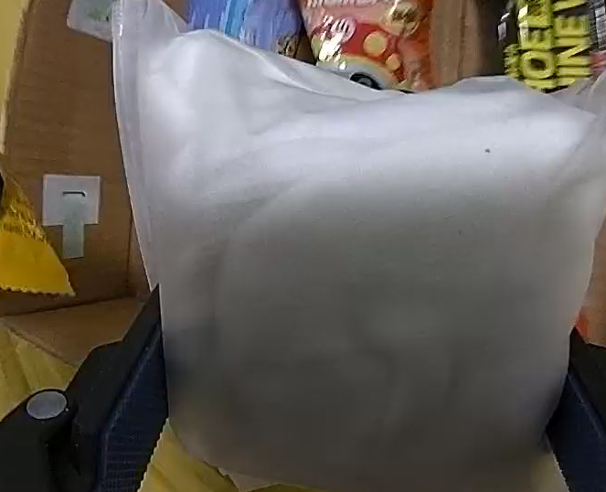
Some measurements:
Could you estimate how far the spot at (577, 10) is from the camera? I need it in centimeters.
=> 21.5 cm.
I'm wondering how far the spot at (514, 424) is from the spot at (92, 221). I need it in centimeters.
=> 30.1 cm.
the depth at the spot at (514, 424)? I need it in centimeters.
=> 8.3 cm.
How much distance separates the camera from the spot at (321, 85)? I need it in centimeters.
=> 10.1 cm.
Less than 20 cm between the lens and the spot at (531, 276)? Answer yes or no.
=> Yes.
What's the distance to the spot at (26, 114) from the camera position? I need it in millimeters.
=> 277 mm.
